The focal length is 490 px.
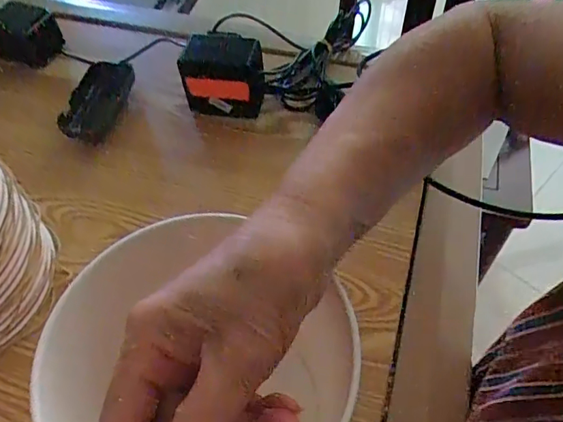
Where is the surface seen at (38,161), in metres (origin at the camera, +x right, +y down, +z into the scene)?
(-0.251, -0.051, 0.508)

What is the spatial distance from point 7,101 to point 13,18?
108 millimetres

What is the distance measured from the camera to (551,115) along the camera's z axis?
354 millimetres

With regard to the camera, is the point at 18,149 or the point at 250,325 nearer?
the point at 250,325

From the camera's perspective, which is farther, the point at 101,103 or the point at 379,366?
the point at 101,103

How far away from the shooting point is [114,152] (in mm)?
518

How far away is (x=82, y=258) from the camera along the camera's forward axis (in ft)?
1.433

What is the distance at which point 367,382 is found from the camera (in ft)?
1.198

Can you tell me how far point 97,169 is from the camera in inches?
19.72

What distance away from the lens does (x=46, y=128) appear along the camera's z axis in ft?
1.765

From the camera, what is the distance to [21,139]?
0.529 metres

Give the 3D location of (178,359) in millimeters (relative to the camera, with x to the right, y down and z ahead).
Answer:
(-41, 60, 198)

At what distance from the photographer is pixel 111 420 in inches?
7.93

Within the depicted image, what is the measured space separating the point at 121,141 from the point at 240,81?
5.69 inches

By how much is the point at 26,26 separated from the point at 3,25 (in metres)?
0.028

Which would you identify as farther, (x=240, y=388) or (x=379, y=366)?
(x=379, y=366)

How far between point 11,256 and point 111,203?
0.124 m

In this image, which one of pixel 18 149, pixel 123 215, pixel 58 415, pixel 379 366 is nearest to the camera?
pixel 58 415

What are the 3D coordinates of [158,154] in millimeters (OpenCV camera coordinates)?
(-128, -59, 514)

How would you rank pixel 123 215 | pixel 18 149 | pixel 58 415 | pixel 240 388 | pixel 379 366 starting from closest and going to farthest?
pixel 240 388 < pixel 58 415 < pixel 379 366 < pixel 123 215 < pixel 18 149

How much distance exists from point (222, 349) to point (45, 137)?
1.404 ft

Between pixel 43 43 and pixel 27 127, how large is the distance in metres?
0.122

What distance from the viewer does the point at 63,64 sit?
593mm
